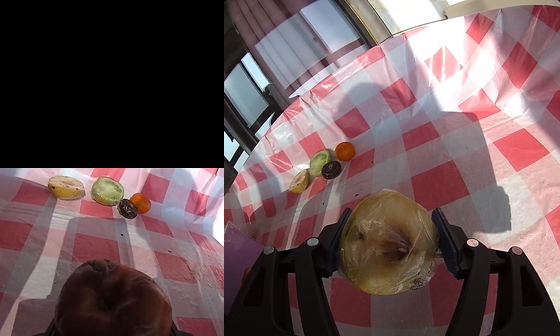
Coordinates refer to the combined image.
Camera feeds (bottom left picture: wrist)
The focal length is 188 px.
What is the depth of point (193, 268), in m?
0.270
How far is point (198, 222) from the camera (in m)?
0.400
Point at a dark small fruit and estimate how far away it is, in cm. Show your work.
Location: (128, 208)
Edge pixels: (119, 202), (135, 217)
Apparent span = sqrt((135 - 119)^2 + (217 - 202)^2) = 22 px
Actual span ≈ 3.6 cm
Depth = focal length * actual span / apparent span = 188 * 3.6 / 22 = 30.8 cm
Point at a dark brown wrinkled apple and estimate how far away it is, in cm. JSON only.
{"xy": [114, 323], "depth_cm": 7.5}
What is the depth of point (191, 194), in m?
0.374
